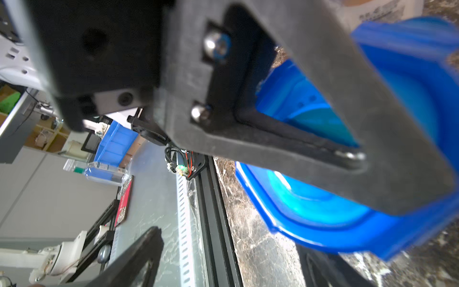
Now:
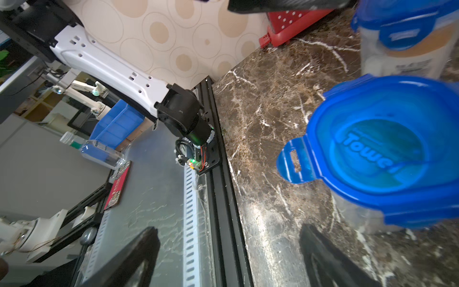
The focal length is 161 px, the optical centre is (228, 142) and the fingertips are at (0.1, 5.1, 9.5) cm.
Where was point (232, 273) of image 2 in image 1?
[224, 280]
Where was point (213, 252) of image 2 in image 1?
[206, 260]
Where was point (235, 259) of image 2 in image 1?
[226, 266]
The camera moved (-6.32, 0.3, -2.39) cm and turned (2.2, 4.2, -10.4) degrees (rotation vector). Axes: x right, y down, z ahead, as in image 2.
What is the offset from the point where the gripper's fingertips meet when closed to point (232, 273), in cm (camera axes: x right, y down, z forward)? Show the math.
Match in image 1: (224, 280)
Lens distortion: small
Without the rotation = (224, 280) rotated by (-2.2, -4.2, 10.4) degrees = (185, 288)
Shift in x = 185 - 232 = -47 px
Pixels from centre = 185 - 228 = -43 px
Depth = (focal length * move right - pixels from centre * move ahead) / shift = (161 * (-6.32) - (-43) * (-2.39)) / (-47) = (-1017.52 - 102.77) / (-47) = -1120.29 / (-47) = 23.8 cm
Right of the camera ≈ 0.6 cm
Down from the camera ≈ 18.1 cm
Offset = (right, down, depth) - fingertips = (0.6, 18.1, 23.8) - (0.1, 5.1, 9.5) = (0.5, 13.0, 14.3) cm
Between the fingers? no
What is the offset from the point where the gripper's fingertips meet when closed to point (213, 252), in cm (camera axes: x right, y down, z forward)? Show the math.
Match in image 1: (206, 260)
Lens distortion: small
Without the rotation = (206, 260) rotated by (-2.2, -4.2, 10.4) degrees = (170, 265)
Shift in x = 170 - 213 = -43 px
Pixels from centre = 170 - 228 = -58 px
Depth = (focal length * move right - pixels from centre * move ahead) / shift = (161 * (-6.32) - (-58) * (-2.39)) / (-43) = (-1017.52 - 138.62) / (-43) = -1156.14 / (-43) = 26.9 cm
Right of the camera ≈ -2.5 cm
Down from the camera ≈ 17.2 cm
Offset = (right, down, depth) - fingertips = (-2.5, 17.2, 26.9) - (0.1, 5.1, 9.5) = (-2.6, 12.1, 17.4) cm
Between the fingers? no
